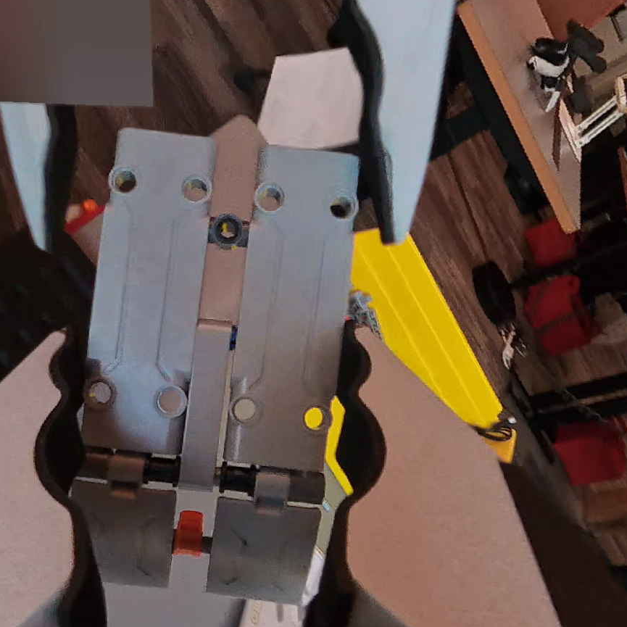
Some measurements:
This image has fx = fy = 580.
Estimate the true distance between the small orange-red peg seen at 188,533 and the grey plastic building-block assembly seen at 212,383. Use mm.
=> about 37 mm
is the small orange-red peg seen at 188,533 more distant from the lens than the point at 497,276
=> no
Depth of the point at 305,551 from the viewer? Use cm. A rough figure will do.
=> about 13 cm
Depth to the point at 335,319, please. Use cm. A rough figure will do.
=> about 14 cm
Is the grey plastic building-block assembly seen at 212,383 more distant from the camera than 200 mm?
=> no
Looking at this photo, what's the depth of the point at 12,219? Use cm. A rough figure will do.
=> about 117 cm
